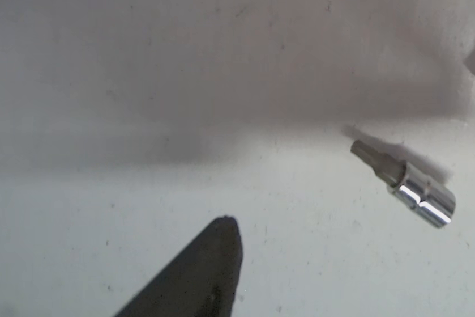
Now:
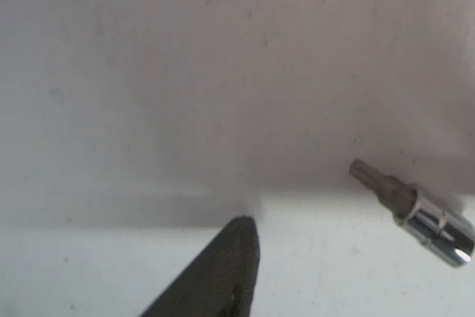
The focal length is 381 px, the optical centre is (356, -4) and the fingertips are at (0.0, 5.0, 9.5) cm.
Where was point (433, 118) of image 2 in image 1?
[417, 104]
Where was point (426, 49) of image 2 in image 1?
[410, 47]
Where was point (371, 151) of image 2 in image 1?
[367, 132]
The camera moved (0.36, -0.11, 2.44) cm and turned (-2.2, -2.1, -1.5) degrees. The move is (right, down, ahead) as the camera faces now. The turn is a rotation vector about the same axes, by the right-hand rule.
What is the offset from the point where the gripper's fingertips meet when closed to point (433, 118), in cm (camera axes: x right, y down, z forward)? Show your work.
Same point in image 1: (417, 104)
Lens distortion: small
Corrected for the turn = (417, 104) rotated by (2.2, 2.1, 1.5) degrees = (428, 91)
Parallax in y = 91 - 118 = -27 px
Pixels from centre = 91 - (-4) = 95 px
Depth = (focal length × move down - pixels from centre × move ahead) / parallax = (381 × (-0.11) - 95 × 2.44) / (-27) = (-41.91 - 231.8) / (-27) = -273.71 / (-27) = 10.1 cm
Right of the camera ≈ 2.0 cm
Down from the camera ≈ 3.0 cm
From the fingertips = (right, down, depth) - fingertips = (2.0, 3.0, 10.1) - (0.0, 5.0, 9.5) = (2.0, -2.0, 0.6) cm
Would the fingertips close on that exact spot? maybe
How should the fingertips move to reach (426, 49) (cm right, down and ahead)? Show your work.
Same point in image 1: (410, 47)
Lens distortion: small
Corrected for the turn = (410, 47) rotated by (2.2, 2.1, 1.5) degrees = (423, 34)
Parallax in y = 34 - 49 = -15 px
Pixels from centre = 34 - (-4) = 38 px
Depth = (focal length × move down - pixels from centre × move ahead) / parallax = (381 × (-0.11) - 38 × 2.44) / (-15) = (-41.91 - 92.72) / (-15) = -134.63 / (-15) = 9.0 cm
Right of the camera = (x - centre x) × depth / focal length = (426 - 356) × 9.0 / 381 = 1.7 cm
Down from the camera = (y - centre y) × depth / focal length = (49 - (-4)) × 9.0 / 381 = 1.3 cm
From the fingertips = (right, down, depth) - fingertips = (1.7, 1.3, 9.0) - (0.0, 5.0, 9.5) = (1.7, -3.7, -0.5) cm
Would the fingertips close on that exact spot? no
